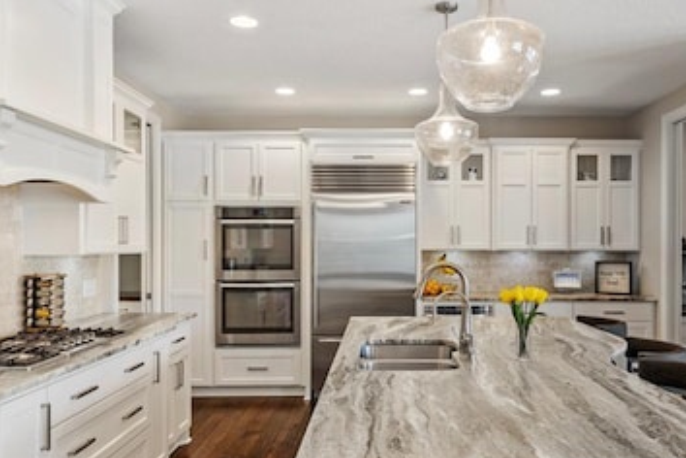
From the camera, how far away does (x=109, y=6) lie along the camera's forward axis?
3.26 meters

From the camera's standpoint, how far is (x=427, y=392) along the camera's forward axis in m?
1.81

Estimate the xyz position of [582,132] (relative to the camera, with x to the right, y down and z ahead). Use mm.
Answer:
(2436, -970, 5812)

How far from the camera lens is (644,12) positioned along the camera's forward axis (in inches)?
123

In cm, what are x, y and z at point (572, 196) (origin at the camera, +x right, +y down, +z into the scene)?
(219, -30, 544)

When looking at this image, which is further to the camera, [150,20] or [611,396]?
[150,20]

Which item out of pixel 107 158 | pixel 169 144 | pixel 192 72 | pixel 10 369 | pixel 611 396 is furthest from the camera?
pixel 169 144

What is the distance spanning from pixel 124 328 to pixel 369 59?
7.63 feet

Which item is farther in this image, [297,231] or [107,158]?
[297,231]

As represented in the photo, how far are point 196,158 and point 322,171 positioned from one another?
3.73ft

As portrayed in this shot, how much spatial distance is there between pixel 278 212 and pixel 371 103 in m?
1.30

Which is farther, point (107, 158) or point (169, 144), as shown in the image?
point (169, 144)

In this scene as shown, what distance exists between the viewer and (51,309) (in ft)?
10.3

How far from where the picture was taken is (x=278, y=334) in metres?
5.31

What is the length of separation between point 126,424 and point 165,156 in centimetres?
305

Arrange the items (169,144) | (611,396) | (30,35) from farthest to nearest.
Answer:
(169,144) > (30,35) > (611,396)

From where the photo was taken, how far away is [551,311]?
17.1ft

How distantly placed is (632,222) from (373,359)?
3.76 m

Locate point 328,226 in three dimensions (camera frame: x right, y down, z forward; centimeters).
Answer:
(-10, -2, 519)

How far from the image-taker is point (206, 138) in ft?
18.0

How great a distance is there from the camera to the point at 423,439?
136cm

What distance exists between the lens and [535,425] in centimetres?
144

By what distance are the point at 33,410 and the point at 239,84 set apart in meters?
3.27
